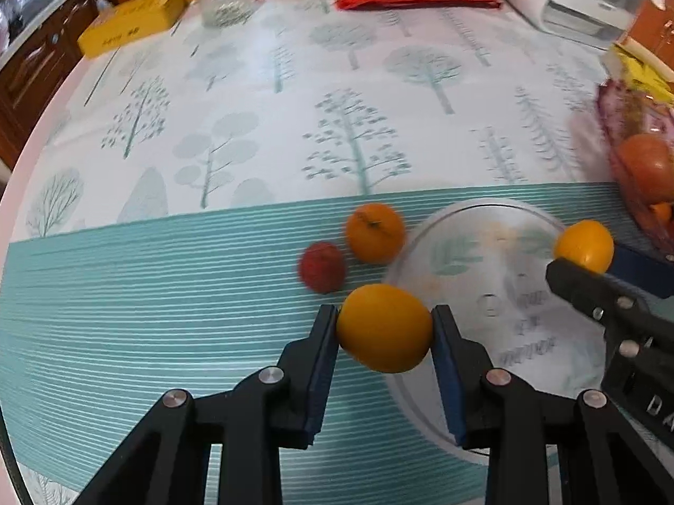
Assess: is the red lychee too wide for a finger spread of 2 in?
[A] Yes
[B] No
B
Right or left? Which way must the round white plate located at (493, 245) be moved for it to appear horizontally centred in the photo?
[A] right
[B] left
B
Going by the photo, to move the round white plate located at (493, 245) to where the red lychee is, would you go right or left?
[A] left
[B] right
A
